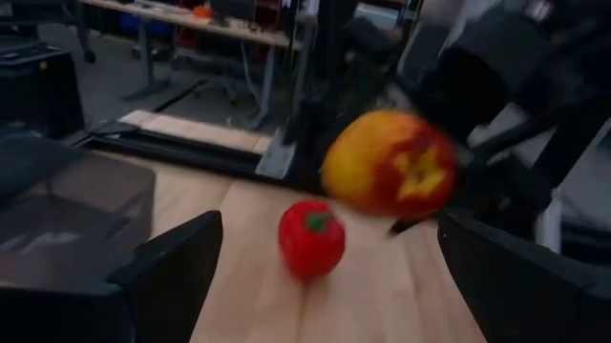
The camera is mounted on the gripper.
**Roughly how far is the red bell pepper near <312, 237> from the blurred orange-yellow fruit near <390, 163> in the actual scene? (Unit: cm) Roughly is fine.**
Close to 17 cm.

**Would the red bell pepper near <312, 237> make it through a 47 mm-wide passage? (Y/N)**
N

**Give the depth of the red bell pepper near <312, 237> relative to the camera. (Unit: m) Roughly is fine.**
Maybe 0.33 m.

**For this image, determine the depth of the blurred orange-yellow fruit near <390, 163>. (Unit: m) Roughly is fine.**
The blurred orange-yellow fruit near <390, 163> sits about 0.18 m away.

